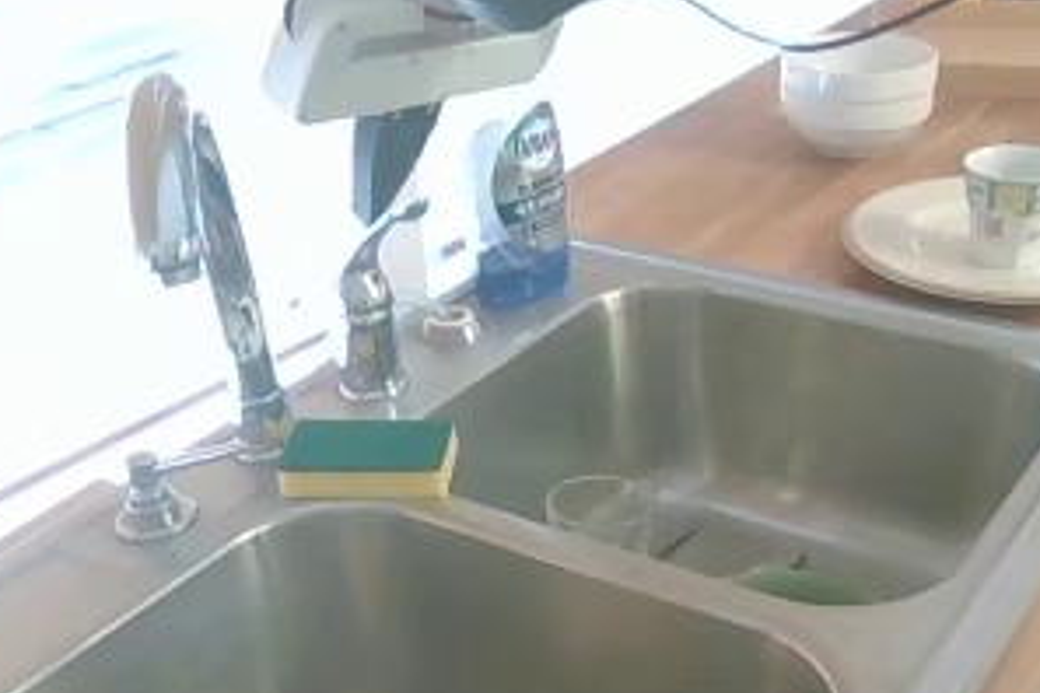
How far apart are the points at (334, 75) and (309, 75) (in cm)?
1.7
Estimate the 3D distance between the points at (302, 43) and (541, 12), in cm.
16.8
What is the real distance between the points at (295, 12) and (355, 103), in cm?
6.9
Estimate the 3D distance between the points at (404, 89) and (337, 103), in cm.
4.8
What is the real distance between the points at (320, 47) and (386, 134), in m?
0.105
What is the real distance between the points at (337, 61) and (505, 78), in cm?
14.3
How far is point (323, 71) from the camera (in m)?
0.746
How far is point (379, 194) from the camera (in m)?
0.870
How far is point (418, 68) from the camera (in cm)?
79.8
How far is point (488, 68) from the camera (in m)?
0.843
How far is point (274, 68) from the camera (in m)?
0.749
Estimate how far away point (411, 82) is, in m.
0.802
